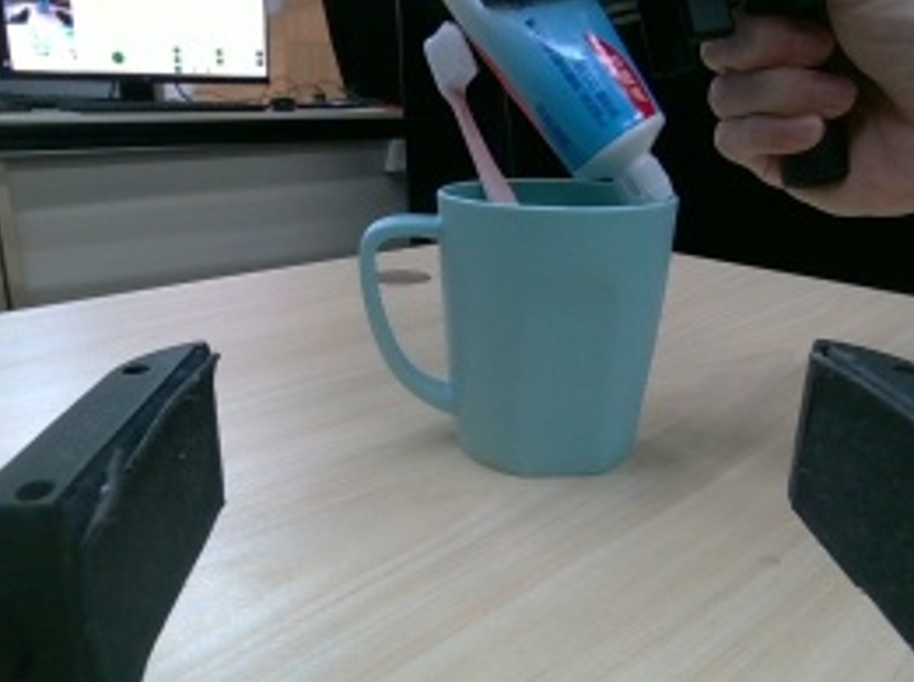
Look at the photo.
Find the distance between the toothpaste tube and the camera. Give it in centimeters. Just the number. 25.5
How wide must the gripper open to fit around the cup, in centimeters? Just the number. 10.7
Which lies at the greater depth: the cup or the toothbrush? toothbrush
